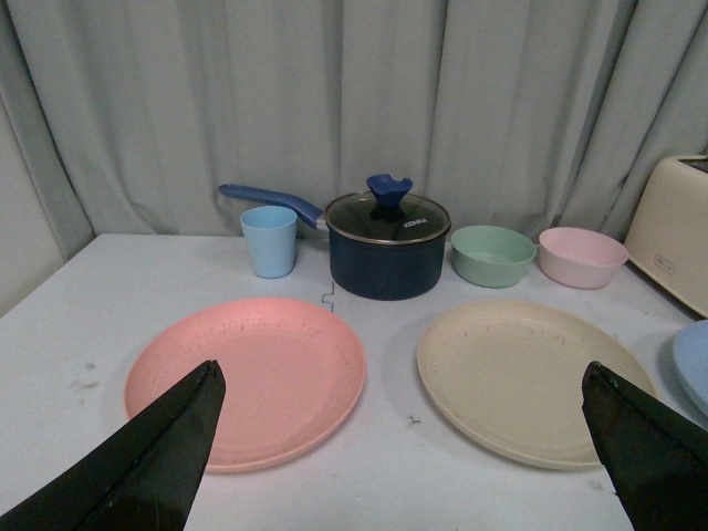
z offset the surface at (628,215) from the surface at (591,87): 11.1 centimeters
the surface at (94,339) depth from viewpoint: 50.7 centimeters
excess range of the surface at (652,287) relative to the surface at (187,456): 54.3 centimeters
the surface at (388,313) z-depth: 55.8 centimeters
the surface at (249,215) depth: 62.0 centimeters
